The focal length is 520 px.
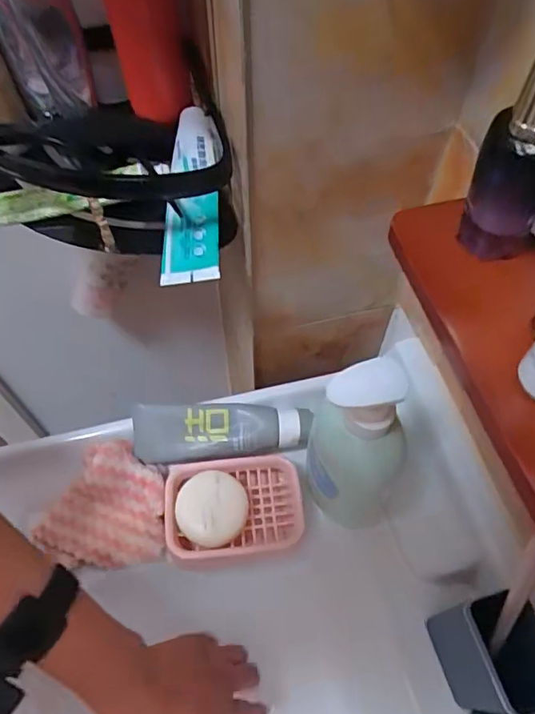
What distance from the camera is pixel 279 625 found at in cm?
54.4

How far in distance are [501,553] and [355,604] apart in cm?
16.7

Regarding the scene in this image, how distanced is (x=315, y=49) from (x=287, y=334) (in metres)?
0.262

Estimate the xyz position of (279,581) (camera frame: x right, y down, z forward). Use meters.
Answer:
(0.013, 0.236, 0.546)

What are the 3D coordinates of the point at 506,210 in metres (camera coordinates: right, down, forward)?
(0.118, -0.072, 0.255)

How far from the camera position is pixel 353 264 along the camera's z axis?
1.562 feet

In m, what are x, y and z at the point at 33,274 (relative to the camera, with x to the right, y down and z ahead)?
(-0.276, -0.098, 0.613)

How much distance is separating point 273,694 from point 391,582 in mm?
165

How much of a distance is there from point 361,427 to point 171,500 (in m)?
0.193

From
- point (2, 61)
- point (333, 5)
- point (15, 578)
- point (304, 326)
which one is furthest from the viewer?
point (304, 326)

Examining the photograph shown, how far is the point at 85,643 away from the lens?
0.374 m

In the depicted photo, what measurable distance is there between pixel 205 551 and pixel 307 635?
18.2 centimetres

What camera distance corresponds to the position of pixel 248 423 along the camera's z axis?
49.9 cm

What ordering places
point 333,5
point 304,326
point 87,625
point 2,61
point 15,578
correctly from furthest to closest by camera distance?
1. point 304,326
2. point 2,61
3. point 87,625
4. point 15,578
5. point 333,5

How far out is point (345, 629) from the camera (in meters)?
0.535

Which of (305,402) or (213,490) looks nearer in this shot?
(213,490)

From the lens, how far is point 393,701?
511mm

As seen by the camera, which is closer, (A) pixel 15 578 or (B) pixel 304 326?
(A) pixel 15 578

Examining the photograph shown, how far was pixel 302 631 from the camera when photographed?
54.1cm

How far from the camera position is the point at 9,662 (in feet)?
1.160

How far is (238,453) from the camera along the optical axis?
1.586ft

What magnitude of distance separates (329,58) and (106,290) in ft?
1.240
